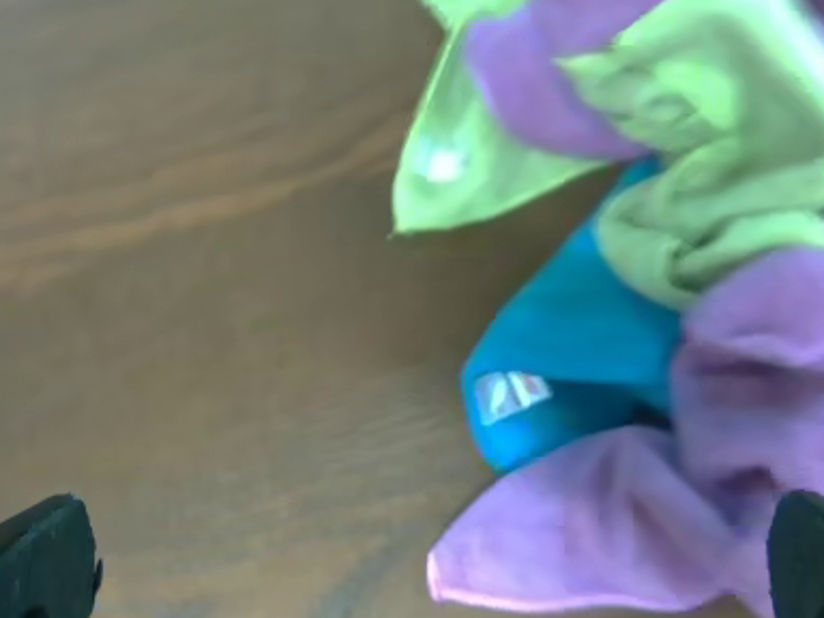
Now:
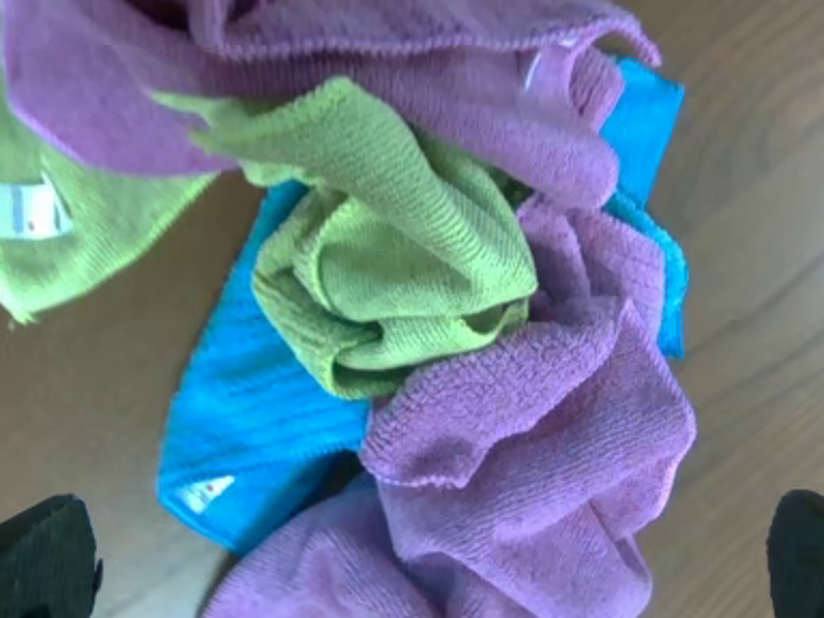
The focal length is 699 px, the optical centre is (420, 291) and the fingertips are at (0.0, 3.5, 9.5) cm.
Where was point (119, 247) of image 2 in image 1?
[487, 202]
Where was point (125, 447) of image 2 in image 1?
[439, 357]
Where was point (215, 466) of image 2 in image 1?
[526, 367]
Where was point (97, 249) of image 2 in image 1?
[472, 197]
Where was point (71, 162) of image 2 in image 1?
[482, 124]
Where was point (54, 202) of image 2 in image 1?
[455, 159]
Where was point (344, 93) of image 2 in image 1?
out of view
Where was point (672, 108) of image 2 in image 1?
out of view
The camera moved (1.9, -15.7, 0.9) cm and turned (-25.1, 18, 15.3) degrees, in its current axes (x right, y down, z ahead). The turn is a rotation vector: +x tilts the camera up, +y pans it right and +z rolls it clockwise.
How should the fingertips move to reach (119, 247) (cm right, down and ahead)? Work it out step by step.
Same point in image 1: (487, 202)
Lens distortion: small
Without the rotation = (487, 202) rotated by (25.1, -18, -15.3) degrees = (176, -144)
Shift in y = -144 - 247 = -391 px
Pixels from centre = -144 - 291 = -435 px
Depth = (focal length * move down - pixels from centre * move ahead) / shift = (699 * (-15.7) - (-435) * 0.9) / (-391) = (-10974.3 - (-391.5)) / (-391) = -10582.8 / (-391) = 27.1 cm
Right of the camera = (x - centre x) * depth / focal length = (119 - 420) * 27.1 / 699 = -11.7 cm
Down from the camera = (y - centre y) * depth / focal length = (247 - 291) * 27.1 / 699 = -1.7 cm
From the fingertips = (right, down, depth) - fingertips = (-11.7, -1.7, 27.1) - (0.0, 3.5, 9.5) = (-11.7, -5.2, 17.6) cm
Between the fingers? no
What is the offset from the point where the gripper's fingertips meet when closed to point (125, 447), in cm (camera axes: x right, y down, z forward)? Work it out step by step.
Same point in image 1: (439, 357)
Lens distortion: small
Without the rotation = (439, 357) rotated by (25.1, -18, -15.3) degrees = (181, 62)
Shift in y = 62 - 447 = -385 px
Pixels from centre = 62 - 291 = -229 px
Depth = (focal length * move down - pixels from centre * move ahead) / shift = (699 * (-15.7) - (-229) * 0.9) / (-385) = (-10974.3 - (-206.1)) / (-385) = -10768.2 / (-385) = 28.0 cm
Right of the camera = (x - centre x) * depth / focal length = (125 - 420) * 28.0 / 699 = -11.8 cm
Down from the camera = (y - centre y) * depth / focal length = (447 - 291) * 28.0 / 699 = 6.2 cm
From the fingertips = (right, down, depth) - fingertips = (-11.8, 6.2, 28.0) - (0.0, 3.5, 9.5) = (-11.8, 2.7, 18.5) cm
Between the fingers? no
